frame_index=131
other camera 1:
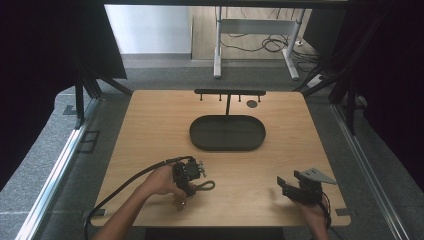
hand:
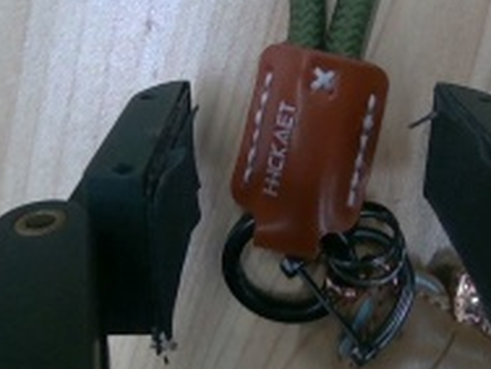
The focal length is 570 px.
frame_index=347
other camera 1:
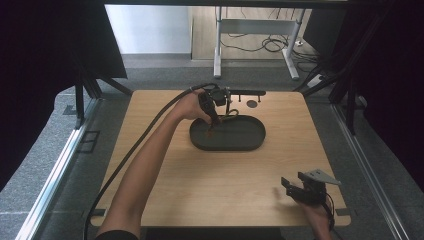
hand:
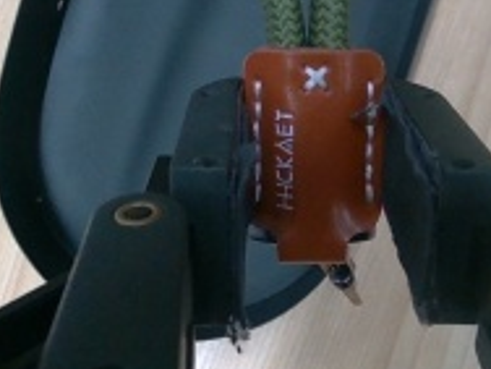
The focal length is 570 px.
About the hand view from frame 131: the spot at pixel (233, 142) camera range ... 11.9cm.
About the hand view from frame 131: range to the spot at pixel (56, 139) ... 12.1cm.
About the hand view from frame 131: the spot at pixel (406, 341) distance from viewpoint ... 11.5cm.
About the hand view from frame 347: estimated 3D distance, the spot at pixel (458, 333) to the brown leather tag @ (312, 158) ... 18.2cm.
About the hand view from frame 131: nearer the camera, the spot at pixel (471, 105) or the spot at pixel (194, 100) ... The spot at pixel (471, 105).
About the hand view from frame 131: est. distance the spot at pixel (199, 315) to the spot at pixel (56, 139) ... 4.9cm.
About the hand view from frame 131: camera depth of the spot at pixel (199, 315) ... 12.9cm.
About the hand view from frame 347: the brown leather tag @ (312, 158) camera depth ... 10.1cm.
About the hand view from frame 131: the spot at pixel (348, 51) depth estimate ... 10.8cm.
